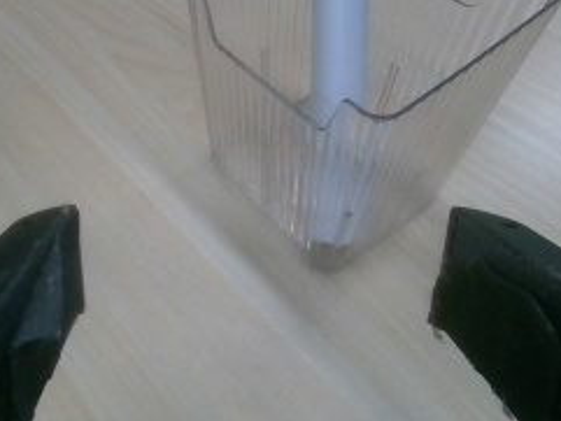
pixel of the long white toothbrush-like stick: column 341, row 15
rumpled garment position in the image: No rumpled garment visible.
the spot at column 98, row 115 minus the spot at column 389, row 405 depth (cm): 8
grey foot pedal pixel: No grey foot pedal in this image.
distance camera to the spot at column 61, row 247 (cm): 8
